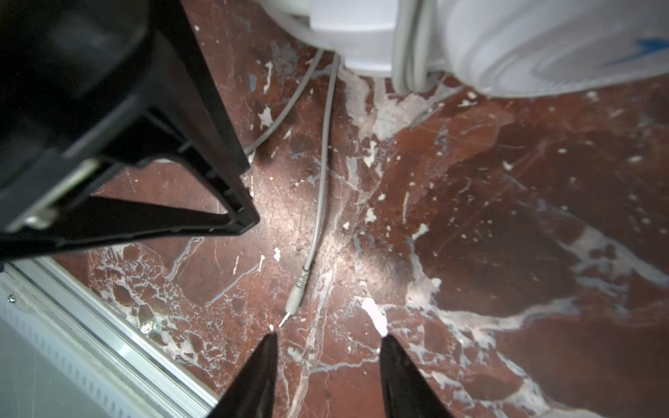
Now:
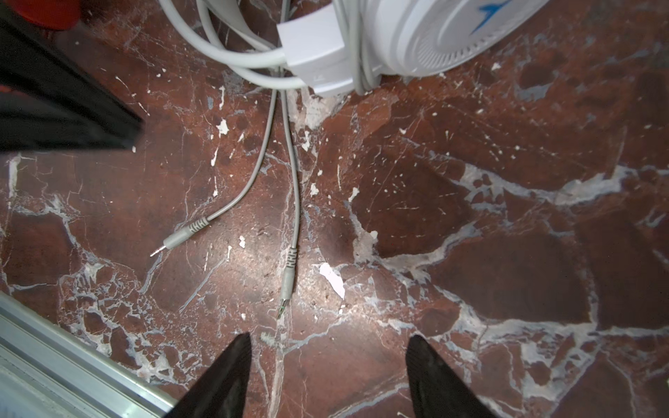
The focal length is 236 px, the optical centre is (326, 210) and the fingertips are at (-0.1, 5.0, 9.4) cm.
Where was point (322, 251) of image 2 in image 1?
[368, 286]
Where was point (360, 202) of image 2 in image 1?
[426, 242]
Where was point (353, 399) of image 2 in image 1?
out of view
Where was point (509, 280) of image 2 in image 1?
[599, 372]
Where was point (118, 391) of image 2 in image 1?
[145, 358]
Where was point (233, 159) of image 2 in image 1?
[276, 159]
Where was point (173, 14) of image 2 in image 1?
out of view
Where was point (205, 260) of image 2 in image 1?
[235, 263]
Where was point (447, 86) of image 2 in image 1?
[595, 114]
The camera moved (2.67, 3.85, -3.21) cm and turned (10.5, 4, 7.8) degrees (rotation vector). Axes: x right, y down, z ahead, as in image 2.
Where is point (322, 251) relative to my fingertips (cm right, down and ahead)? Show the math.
Same point in image 1: (368, 286)
Lens distortion: small
Without the rotation = (368, 286) rotated by (-10.5, -4, -7.8) degrees = (367, 330)
Shift in y = 330 - 251 = 79 px
Pixels from centre = 330 - 210 = 120 px
Depth = (focal length · move down - pixels from centre · move ahead) / shift = (236 · 3.85 - 120 · (-3.21)) / 79 = (908.6 - (-385.2)) / 79 = 1293.8 / 79 = 16.4 cm
Right of the camera ≈ -0.2 cm
Down from the camera ≈ 2.7 cm
From the fingertips = (right, down, depth) - fingertips = (-0.2, 2.7, 16.4) - (-0.1, 5.0, 9.4) = (-0.1, -2.3, 7.0) cm
If I closed now, would that point be between the fingertips? no
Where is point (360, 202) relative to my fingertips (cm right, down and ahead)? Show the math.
Same point in image 1: (426, 242)
Lens distortion: small
Without the rotation = (426, 242) rotated by (-10.5, -4, -7.8) degrees = (417, 273)
Shift in y = 273 - 202 = 71 px
Pixels from centre = 273 - 210 = 63 px
Depth = (focal length · move down - pixels from centre · move ahead) / shift = (236 · 3.85 - 63 · (-3.21)) / 71 = (908.6 - (-202.23)) / 71 = 1110.83 / 71 = 15.6 cm
Right of the camera = (x - centre x) · depth / focal length = (360 - 326) · 15.6 / 236 = 2.2 cm
Down from the camera = (y - centre y) · depth / focal length = (202 - 210) · 15.6 / 236 = -0.5 cm
From the fingertips = (right, down, depth) - fingertips = (2.2, -0.5, 15.6) - (-0.1, 5.0, 9.4) = (2.3, -5.5, 6.2) cm
If I closed now, would that point be between the fingertips? no
